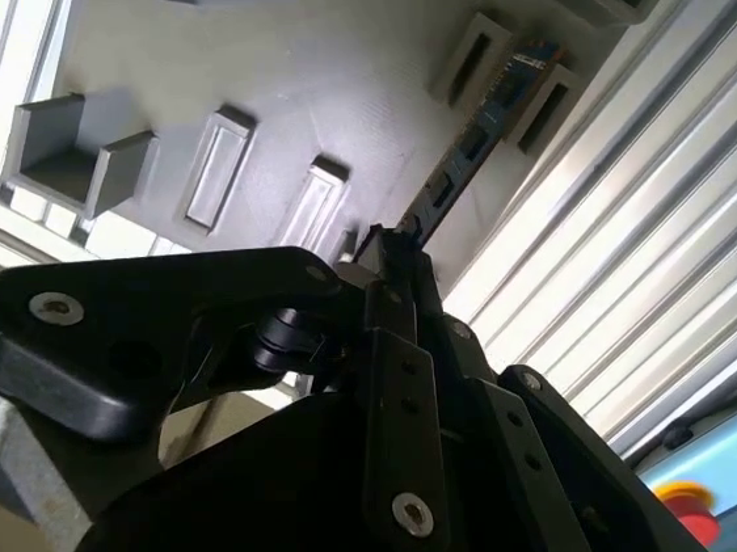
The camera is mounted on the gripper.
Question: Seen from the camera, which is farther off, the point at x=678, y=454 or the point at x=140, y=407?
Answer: the point at x=678, y=454

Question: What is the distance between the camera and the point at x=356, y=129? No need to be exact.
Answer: roughly 23 centimeters

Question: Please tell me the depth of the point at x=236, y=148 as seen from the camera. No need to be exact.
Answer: roughly 24 centimeters

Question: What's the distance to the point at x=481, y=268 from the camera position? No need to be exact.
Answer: roughly 27 centimeters

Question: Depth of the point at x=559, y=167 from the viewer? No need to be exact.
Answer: roughly 24 centimeters

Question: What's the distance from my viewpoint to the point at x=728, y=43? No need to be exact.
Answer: roughly 22 centimeters

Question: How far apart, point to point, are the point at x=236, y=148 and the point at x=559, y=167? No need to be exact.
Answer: roughly 15 centimeters

